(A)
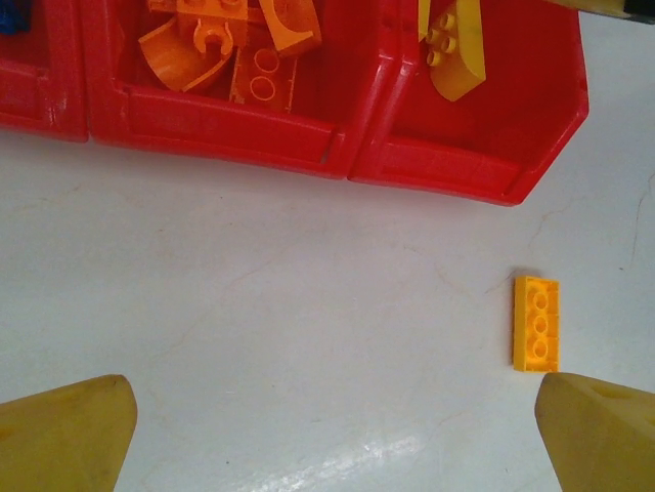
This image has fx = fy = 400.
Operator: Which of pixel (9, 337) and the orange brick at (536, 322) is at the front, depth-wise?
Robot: pixel (9, 337)
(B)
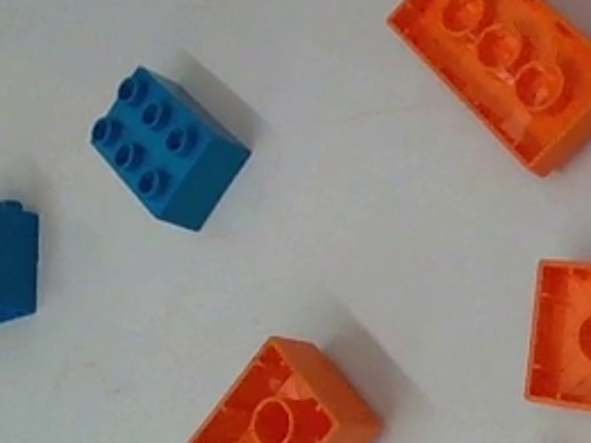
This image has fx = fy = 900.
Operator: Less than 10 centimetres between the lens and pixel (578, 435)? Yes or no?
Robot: no
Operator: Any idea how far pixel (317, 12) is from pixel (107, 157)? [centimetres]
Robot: 8.3 centimetres
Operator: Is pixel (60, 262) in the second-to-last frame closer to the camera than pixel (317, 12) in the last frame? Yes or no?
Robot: yes
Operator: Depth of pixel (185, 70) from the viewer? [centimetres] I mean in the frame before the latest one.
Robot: 20.1 centimetres
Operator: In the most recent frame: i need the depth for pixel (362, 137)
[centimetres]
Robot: 25.8 centimetres
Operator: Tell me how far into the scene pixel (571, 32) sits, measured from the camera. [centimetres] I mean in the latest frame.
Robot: 21.3 centimetres
